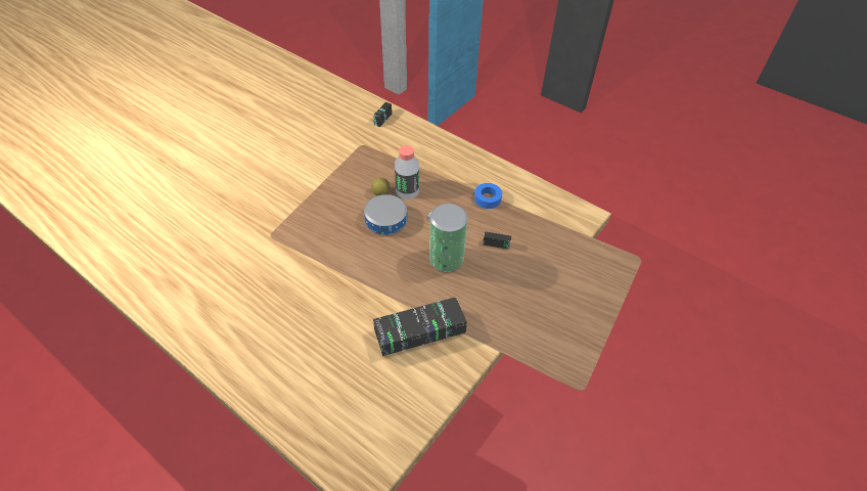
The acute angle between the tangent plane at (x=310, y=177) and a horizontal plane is 0°.
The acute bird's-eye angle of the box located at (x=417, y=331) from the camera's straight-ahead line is 70°.
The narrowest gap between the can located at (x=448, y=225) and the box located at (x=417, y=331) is 8.0 cm.
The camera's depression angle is 50°.
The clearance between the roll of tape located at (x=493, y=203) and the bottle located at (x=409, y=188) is 11.7 cm.
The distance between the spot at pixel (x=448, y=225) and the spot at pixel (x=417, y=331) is 18.9 cm.
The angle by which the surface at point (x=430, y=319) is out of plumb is 90°.
